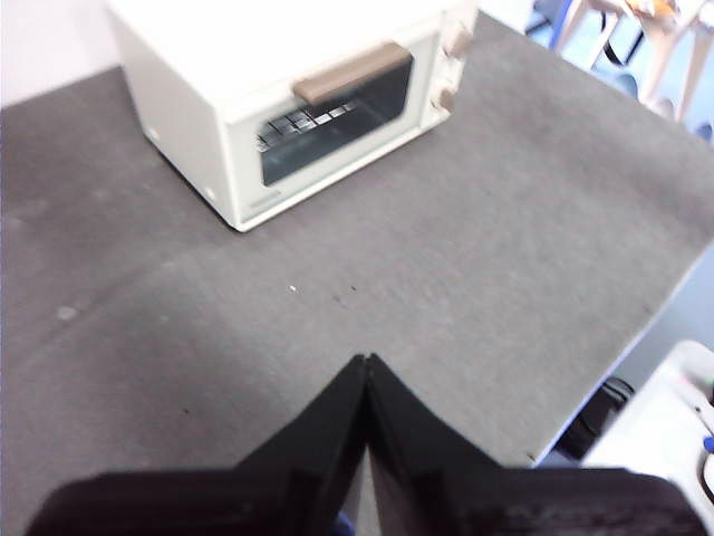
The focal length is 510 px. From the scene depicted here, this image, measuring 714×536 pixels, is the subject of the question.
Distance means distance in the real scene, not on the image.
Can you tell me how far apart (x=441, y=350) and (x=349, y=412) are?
0.458m

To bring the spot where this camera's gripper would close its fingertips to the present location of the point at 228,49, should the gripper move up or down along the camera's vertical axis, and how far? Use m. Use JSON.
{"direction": "up", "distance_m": 0.232}

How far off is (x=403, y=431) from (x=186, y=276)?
51.8cm

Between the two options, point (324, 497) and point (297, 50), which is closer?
point (324, 497)

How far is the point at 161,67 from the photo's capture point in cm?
47.8

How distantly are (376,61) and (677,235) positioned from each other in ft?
1.539

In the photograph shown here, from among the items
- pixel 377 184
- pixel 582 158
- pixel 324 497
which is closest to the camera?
pixel 324 497

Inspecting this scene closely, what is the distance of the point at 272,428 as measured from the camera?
1.567 ft

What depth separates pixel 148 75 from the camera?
514 millimetres

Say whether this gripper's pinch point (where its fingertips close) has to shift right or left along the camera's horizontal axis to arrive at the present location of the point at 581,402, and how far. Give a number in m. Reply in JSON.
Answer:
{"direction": "right", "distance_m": 0.222}

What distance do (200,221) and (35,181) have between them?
0.210 m

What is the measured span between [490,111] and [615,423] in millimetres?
492

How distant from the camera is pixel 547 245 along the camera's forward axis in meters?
0.647

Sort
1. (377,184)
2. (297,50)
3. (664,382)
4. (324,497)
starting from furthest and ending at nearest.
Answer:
(377,184) → (664,382) → (297,50) → (324,497)

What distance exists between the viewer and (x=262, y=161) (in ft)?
1.725

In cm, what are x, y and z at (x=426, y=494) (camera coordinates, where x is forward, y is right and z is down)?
(6.1, 0.7, 2.7)

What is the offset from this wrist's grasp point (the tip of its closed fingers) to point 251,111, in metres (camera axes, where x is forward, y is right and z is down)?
(0.339, -0.104, -0.173)

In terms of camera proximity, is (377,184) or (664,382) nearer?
(664,382)

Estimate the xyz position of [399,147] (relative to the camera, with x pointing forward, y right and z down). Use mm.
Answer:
(722, 49, -172)

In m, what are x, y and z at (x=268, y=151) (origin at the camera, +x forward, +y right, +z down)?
(0.520, -0.100, -0.121)

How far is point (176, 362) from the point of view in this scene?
506 millimetres

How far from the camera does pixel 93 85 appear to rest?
732mm

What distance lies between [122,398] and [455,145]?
1.754ft

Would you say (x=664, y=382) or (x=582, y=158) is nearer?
(x=664, y=382)

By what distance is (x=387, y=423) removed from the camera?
0.092m

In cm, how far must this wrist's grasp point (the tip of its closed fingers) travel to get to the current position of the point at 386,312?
44.2

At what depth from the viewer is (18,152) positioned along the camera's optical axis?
0.644m
